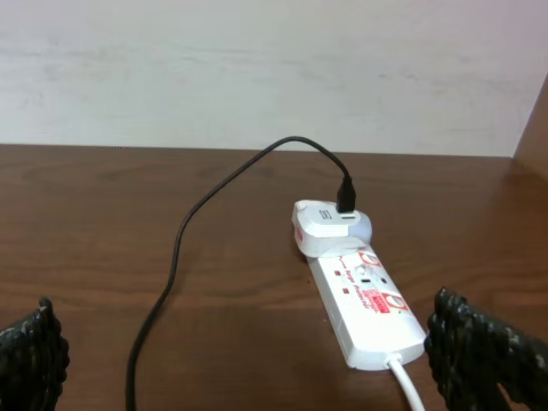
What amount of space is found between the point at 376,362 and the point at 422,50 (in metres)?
0.49

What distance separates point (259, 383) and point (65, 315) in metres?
0.17

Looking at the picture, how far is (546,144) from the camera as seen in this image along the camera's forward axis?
638 millimetres

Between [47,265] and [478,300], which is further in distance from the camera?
[478,300]

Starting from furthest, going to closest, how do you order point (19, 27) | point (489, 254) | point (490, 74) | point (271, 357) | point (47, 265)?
point (490, 74) → point (19, 27) → point (489, 254) → point (47, 265) → point (271, 357)

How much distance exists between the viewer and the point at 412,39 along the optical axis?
575 mm

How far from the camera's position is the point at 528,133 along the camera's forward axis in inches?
26.52

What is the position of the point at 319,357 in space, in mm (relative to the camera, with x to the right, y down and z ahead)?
(33, 116, 286)

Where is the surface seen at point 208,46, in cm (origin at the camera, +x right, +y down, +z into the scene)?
(-9.6, -23.1, 52.9)

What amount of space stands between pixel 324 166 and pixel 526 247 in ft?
0.90

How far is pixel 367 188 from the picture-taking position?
1.776 feet

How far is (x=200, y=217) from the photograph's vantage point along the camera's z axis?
43.1cm

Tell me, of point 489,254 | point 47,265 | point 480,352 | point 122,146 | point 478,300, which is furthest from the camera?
point 122,146

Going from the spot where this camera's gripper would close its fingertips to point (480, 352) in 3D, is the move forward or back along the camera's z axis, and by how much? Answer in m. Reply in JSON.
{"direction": "back", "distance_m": 0.018}

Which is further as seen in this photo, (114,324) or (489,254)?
(489,254)

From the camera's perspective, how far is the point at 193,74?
54.6 centimetres

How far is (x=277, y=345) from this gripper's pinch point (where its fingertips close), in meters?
0.21

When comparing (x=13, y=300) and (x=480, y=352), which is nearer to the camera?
(x=480, y=352)

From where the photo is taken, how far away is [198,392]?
0.816 feet

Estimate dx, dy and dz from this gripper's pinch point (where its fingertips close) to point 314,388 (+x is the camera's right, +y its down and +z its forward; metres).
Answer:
(0.037, 0.094, 0.169)

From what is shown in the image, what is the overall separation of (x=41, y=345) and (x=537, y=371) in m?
0.10

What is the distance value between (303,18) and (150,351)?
0.48 metres

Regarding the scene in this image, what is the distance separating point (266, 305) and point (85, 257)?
0.18 meters

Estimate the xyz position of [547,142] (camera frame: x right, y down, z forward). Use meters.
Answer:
(0.436, -0.102, 0.635)

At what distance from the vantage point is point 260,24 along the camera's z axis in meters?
0.53

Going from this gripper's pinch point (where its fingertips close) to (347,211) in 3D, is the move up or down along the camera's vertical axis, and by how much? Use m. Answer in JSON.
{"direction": "up", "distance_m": 0.028}

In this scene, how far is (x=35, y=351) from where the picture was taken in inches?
3.10
